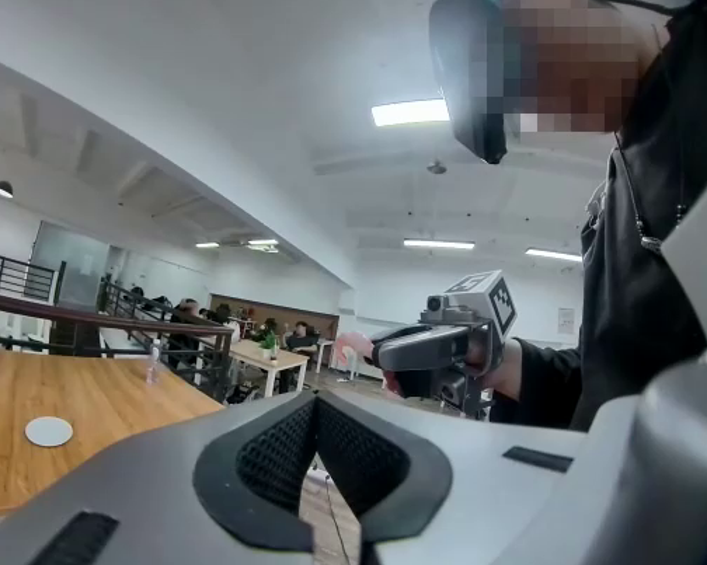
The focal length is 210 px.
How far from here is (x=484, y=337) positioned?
0.209m

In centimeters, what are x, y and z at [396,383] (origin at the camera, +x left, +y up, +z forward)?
(-4.7, -10.5, 21.1)

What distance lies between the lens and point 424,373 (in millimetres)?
212

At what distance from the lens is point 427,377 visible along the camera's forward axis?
21.2 cm

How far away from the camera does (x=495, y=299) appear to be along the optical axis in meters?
0.225

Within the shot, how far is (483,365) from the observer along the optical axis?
0.207 meters

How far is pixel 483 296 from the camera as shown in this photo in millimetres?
221

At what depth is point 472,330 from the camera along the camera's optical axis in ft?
0.685

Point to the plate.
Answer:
(48,432)

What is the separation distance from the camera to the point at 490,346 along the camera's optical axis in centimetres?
20.6
